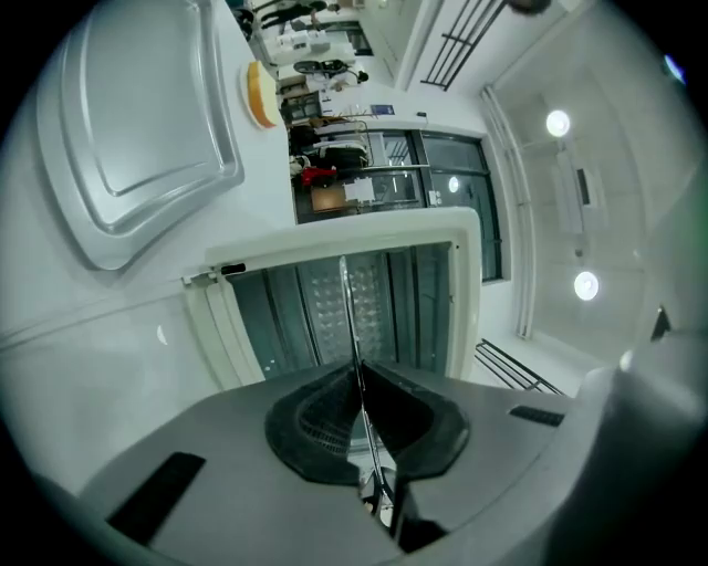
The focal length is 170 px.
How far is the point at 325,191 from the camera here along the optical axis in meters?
2.79

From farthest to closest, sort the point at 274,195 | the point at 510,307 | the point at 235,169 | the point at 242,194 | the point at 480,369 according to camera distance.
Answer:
1. the point at 510,307
2. the point at 480,369
3. the point at 274,195
4. the point at 242,194
5. the point at 235,169

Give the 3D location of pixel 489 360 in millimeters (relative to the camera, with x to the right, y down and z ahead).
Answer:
(2565, 1528, 2582)

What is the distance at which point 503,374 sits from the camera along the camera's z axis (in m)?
2.21

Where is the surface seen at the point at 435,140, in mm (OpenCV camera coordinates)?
(1660, -3029, 2744)

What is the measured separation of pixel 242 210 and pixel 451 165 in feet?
13.71

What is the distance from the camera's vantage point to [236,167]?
0.530ft

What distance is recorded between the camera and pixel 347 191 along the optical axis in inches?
111.40

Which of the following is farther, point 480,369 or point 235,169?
point 480,369

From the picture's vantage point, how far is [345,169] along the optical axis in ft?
8.40

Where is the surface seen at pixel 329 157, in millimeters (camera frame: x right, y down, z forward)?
(-452, -2006, 2297)

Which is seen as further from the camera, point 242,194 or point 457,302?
point 242,194

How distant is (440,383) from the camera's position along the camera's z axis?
70mm

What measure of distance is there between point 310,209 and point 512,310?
194.55 inches

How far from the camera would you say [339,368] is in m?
0.09

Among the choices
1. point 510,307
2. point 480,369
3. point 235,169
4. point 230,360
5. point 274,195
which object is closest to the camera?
point 230,360

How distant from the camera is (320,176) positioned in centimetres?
239.9

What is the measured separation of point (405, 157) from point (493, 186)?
7.214 ft

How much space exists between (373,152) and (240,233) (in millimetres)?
3486

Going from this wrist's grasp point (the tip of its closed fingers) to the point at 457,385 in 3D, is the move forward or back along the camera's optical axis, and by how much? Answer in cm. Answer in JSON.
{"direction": "back", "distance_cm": 4.4}

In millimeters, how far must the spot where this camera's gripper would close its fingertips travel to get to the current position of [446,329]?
102

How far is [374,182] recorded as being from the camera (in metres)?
2.84

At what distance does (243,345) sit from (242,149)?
0.962ft

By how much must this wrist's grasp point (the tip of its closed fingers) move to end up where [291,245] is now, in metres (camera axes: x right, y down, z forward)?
(-0.057, -0.081, 0.008)

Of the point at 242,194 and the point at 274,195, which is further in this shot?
the point at 274,195

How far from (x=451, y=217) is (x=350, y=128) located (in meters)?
3.64

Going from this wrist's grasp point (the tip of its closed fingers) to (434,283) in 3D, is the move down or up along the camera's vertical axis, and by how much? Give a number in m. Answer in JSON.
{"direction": "up", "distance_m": 0.052}
